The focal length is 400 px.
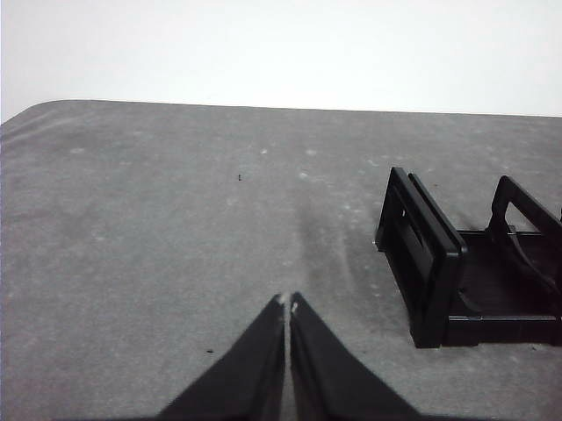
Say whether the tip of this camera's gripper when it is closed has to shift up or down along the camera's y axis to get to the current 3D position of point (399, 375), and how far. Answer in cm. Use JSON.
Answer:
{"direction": "down", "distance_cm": 7.2}

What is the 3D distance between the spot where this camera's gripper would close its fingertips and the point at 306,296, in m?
0.184

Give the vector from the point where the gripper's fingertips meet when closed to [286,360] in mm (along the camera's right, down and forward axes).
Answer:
(-1, 65, 128)

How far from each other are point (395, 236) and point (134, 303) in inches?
8.16

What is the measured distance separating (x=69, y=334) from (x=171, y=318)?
0.064m

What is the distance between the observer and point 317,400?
0.074 metres

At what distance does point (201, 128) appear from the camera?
604 mm

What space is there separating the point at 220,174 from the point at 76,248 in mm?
184

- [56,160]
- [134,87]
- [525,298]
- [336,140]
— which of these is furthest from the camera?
[134,87]

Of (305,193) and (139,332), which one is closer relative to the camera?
(139,332)

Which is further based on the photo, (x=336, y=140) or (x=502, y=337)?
(x=336, y=140)

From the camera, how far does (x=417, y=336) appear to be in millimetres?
265

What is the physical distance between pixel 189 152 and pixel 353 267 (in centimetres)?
29.4

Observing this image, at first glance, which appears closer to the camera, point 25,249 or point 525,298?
point 525,298

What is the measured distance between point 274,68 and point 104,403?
58.3cm

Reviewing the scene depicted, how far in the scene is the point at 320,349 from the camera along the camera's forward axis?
8.8cm

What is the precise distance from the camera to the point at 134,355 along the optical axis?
9.86 inches

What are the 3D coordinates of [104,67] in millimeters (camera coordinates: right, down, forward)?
(-306, -241, 670)

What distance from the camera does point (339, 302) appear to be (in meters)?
0.299

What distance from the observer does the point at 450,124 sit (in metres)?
0.677

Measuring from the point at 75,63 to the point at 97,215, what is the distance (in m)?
0.412

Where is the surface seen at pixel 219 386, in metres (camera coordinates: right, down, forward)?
(-0.013, 0.033, 0.075)

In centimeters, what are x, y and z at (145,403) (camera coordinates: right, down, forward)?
(-7.9, 10.8, 22.3)

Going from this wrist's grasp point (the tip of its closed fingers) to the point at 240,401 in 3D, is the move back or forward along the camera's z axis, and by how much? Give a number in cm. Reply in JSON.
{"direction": "back", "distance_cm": 5.2}

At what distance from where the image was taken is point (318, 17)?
645 mm

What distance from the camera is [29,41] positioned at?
64.4cm

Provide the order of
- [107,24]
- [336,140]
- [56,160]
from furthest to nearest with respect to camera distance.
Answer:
1. [107,24]
2. [336,140]
3. [56,160]
